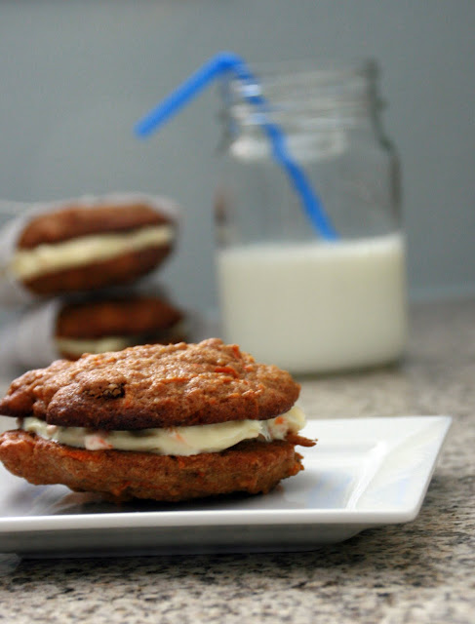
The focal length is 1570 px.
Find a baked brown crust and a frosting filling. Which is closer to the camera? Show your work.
Baked brown crust: pixel (88, 221), depth ≈ 69.5 cm
Frosting filling: pixel (172, 435), depth ≈ 42.8 cm
Depths: 42.8 < 69.5
Closer to the camera: frosting filling
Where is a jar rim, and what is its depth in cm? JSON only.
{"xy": [307, 90], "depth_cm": 67.5}
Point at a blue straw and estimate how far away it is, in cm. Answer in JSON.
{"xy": [267, 126], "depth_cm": 67.9}
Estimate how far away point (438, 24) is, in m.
0.923
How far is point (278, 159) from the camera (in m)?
0.675
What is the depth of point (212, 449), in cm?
42.9
